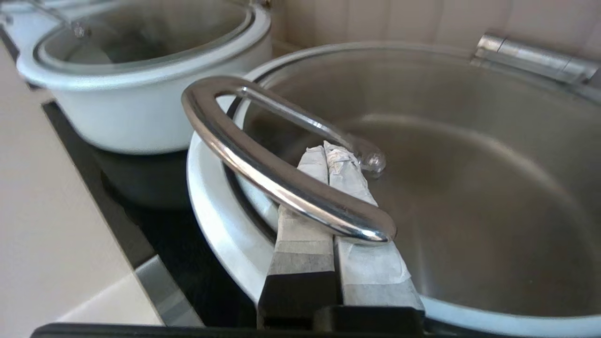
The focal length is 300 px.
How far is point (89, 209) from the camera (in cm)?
33.4
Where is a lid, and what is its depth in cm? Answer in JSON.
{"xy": [147, 33], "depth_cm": 50.9}
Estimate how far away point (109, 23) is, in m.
0.482
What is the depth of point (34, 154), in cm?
41.8
